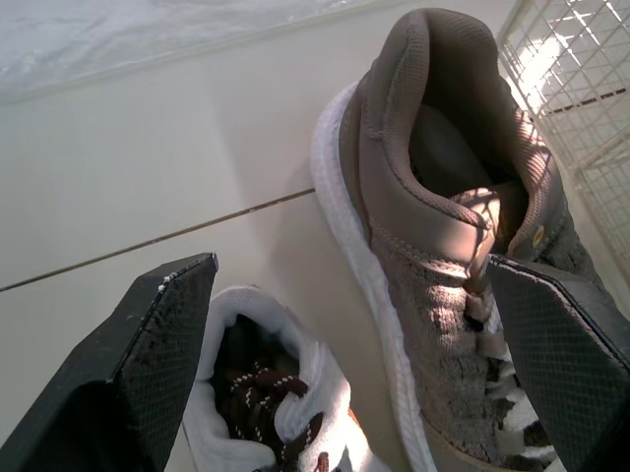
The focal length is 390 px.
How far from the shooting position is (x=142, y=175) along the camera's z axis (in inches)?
9.11

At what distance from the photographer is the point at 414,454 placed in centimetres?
16.5

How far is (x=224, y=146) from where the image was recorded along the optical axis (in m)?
0.242

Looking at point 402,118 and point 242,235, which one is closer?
point 402,118

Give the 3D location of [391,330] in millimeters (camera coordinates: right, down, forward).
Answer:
(34, 44, 180)

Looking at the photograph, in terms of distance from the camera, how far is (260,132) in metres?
0.246

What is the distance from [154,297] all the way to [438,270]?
10.0cm

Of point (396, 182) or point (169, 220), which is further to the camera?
point (169, 220)

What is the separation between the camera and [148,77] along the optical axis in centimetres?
25.6

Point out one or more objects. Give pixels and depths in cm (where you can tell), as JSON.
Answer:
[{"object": "taupe shoe", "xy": [443, 188]}, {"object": "white shoe", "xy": [267, 393], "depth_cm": 14.5}]

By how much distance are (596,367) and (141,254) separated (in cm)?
20.8

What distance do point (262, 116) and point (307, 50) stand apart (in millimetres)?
64

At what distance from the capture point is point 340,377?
14.6cm

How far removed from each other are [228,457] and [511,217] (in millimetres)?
133

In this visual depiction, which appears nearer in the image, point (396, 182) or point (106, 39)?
point (396, 182)

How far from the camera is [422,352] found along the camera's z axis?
0.153m

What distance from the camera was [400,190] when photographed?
0.143m

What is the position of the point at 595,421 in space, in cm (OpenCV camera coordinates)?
(4.5, 3.0, 6.3)
